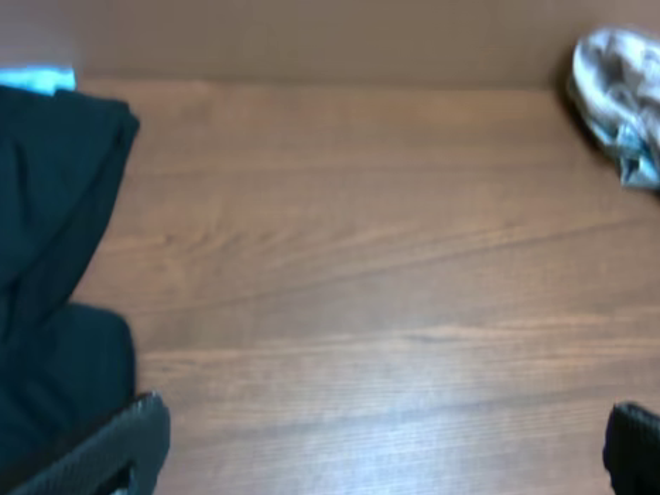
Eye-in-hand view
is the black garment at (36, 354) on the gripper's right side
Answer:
No.
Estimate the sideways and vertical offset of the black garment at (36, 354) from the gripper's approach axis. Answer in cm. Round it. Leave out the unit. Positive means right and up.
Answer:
(-27, -15)
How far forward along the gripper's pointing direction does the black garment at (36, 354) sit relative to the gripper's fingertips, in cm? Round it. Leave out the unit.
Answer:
21
